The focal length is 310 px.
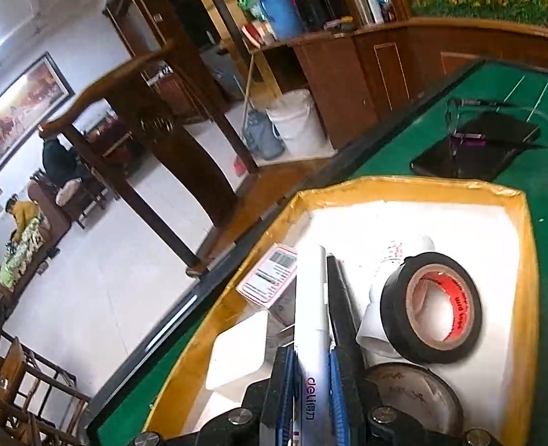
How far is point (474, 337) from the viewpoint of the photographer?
0.437 feet

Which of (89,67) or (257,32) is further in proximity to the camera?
(89,67)

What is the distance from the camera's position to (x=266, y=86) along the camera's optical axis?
2.03 metres

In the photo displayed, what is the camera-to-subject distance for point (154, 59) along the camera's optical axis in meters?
0.69

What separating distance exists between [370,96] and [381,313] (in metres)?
1.41

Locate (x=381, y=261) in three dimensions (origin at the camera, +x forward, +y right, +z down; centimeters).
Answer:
(19.6, 7.2, 2.5)

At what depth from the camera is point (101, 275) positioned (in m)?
2.19

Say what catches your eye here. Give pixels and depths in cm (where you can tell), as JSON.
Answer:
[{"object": "white marker pen", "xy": [311, 339], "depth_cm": 11.5}, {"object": "round tin", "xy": [413, 394], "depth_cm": 12.1}, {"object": "black wallet", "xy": [478, 149]}, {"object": "black tape roll", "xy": [431, 309], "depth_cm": 16.6}]

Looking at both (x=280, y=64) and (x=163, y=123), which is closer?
(x=163, y=123)

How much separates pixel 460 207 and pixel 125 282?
2.13 metres

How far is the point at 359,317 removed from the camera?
0.18m

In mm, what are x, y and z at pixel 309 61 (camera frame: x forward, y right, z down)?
(1449, 159, -854)

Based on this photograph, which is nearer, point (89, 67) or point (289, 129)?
point (289, 129)

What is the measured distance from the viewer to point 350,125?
1582 mm

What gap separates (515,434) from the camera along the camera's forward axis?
0.07m

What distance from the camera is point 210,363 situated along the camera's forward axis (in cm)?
18.4

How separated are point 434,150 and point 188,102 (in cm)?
365.2

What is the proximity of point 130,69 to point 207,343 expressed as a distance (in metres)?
0.70
